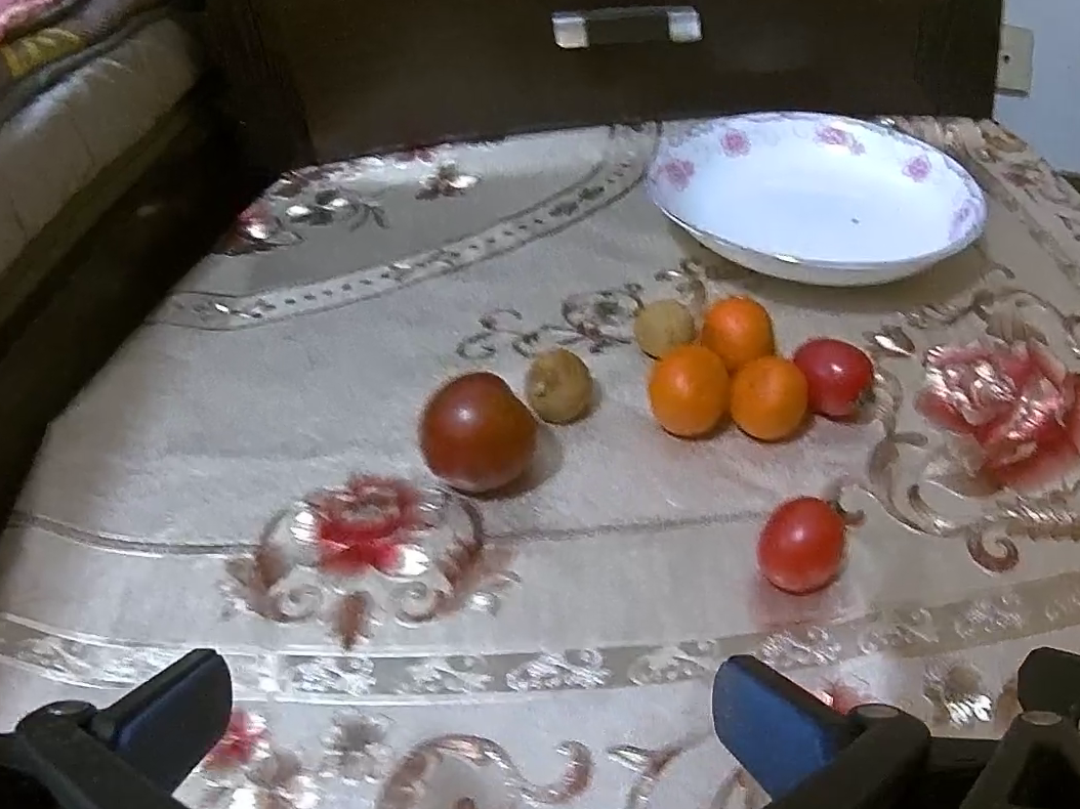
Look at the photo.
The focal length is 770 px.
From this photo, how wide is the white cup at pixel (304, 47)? white cup not visible
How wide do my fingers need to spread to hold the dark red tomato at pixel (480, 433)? approximately 3.9 cm
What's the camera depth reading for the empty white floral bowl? approximately 37.1 cm
